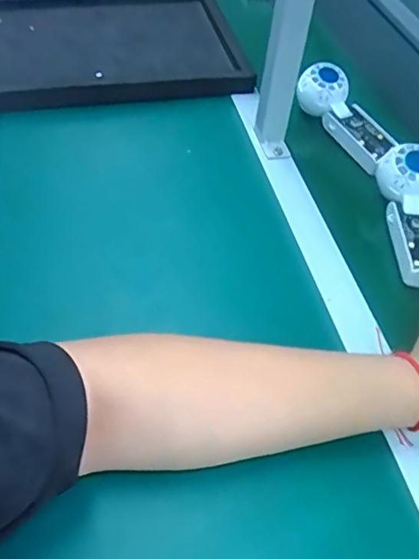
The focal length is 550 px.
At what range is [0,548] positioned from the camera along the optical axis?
0.358m

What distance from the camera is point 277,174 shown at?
2.102 ft

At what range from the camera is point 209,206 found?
0.698 meters

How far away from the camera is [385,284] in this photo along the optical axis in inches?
22.40

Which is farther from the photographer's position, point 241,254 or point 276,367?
point 241,254

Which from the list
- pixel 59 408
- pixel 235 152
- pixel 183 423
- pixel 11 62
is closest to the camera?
pixel 59 408

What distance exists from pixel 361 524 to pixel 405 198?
349mm

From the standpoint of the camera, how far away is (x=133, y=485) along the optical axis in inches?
15.04

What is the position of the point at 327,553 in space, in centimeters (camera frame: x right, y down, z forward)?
(8.0, 18.7, 37.3)

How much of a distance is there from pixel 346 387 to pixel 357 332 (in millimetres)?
129

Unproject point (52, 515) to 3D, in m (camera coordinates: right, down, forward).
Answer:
(-0.106, 0.160, 0.370)

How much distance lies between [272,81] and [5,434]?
46.8cm

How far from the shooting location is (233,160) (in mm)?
654

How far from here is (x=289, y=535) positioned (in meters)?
0.380

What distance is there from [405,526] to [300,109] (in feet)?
1.787

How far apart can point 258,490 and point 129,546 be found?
0.097m

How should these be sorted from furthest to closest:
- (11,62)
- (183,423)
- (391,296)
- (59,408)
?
1. (11,62)
2. (391,296)
3. (183,423)
4. (59,408)

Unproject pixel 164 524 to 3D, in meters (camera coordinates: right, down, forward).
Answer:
(-0.031, 0.171, 0.382)

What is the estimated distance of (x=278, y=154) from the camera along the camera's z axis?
2.149 feet

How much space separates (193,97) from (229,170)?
140mm

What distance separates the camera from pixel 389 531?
1.215 feet

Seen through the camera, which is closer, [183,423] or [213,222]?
[183,423]
